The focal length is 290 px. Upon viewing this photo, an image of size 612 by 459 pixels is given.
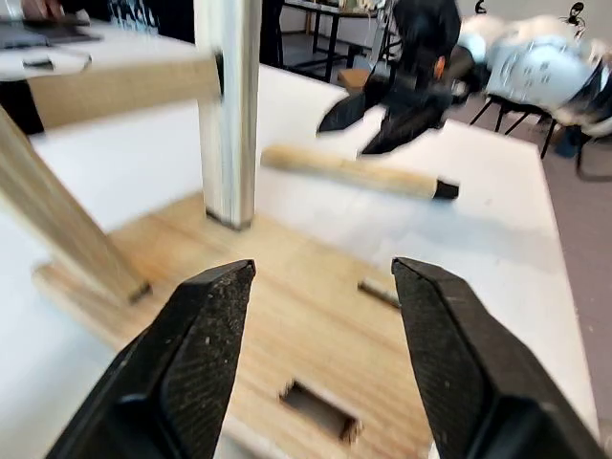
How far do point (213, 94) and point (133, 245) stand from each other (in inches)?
4.55

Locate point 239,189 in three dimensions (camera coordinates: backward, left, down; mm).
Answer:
(-217, 56, -43)

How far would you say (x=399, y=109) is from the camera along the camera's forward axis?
0.259 m

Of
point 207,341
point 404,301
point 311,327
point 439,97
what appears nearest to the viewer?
point 207,341

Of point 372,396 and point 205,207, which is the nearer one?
point 372,396

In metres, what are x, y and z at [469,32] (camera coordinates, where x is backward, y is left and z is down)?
(-0.269, -0.144, -0.201)

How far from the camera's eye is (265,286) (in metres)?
0.193

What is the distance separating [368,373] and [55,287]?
18.9 cm

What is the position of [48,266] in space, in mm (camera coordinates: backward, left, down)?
(-181, 167, 12)

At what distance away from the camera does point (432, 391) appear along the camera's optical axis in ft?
0.226

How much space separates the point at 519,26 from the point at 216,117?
285 millimetres

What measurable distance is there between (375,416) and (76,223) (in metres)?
0.170

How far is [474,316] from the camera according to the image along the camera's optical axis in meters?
0.062

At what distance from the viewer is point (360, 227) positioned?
0.300m

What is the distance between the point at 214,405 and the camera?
0.224ft

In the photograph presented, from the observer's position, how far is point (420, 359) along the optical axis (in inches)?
2.99

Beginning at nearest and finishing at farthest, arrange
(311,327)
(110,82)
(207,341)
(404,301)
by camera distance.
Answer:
(207,341) < (404,301) < (110,82) < (311,327)

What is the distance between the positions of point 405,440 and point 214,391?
112 mm

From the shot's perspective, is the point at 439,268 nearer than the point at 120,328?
Yes

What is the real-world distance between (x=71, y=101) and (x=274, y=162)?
0.254 meters

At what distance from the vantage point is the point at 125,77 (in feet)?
0.432

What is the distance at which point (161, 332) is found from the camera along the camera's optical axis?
6.0 cm

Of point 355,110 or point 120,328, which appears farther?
point 355,110
